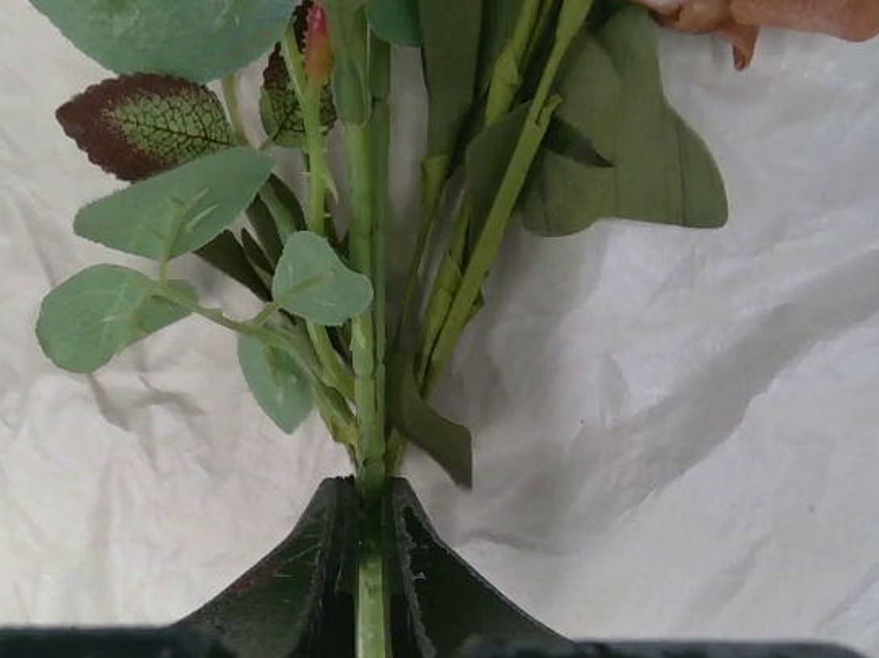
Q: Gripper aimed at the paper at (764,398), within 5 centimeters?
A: No
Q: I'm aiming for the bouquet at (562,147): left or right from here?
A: For the bouquet at (562,147), it's right.
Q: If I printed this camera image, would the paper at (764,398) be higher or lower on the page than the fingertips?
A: The paper at (764,398) is higher in the camera image.
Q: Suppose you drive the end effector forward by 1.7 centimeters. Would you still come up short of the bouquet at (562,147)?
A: Yes
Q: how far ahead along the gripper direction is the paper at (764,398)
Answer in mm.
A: That'd be 6 millimeters.
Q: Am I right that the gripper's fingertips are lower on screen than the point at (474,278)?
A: Yes.
